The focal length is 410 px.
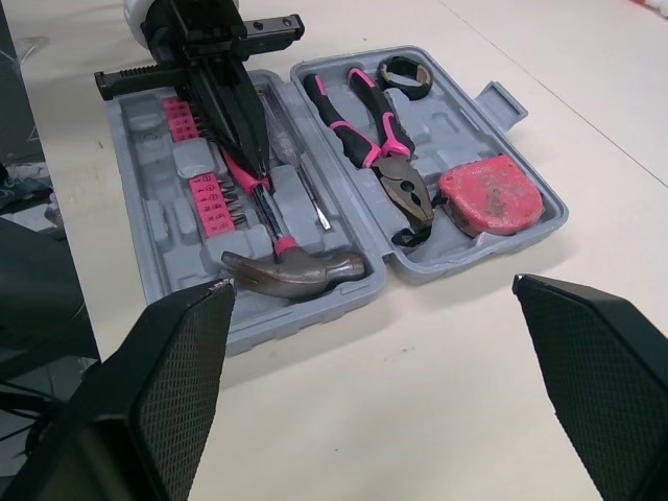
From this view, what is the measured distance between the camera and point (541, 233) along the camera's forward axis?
0.242 metres

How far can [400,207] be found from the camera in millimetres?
249

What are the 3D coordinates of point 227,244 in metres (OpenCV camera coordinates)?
(-0.060, -0.006, 0.224)

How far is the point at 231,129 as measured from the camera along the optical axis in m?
0.236

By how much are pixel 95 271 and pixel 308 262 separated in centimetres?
11.5

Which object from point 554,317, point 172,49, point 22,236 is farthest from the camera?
point 22,236

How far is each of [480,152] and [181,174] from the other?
20.1 cm

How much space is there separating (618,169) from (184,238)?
316 millimetres

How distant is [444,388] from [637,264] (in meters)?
0.158

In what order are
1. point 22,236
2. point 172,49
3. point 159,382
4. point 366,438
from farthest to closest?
point 22,236 > point 172,49 > point 366,438 > point 159,382

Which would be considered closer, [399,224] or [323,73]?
[399,224]

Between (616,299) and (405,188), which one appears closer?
(616,299)

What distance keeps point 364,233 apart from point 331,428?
10.4 cm

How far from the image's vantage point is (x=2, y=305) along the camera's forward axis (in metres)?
0.325

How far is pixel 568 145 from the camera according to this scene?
1.049 feet

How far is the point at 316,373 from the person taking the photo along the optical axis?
20.0cm

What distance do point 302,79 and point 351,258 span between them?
0.170 meters

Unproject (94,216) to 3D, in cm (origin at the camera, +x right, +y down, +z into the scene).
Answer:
(-14.3, -2.3, 23.9)

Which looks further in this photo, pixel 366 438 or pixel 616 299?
pixel 366 438

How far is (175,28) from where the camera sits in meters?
0.219

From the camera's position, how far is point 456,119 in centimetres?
30.5

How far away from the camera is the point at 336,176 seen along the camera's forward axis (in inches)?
10.06

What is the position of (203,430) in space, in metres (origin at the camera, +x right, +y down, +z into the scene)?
(-0.026, 0.034, 0.079)
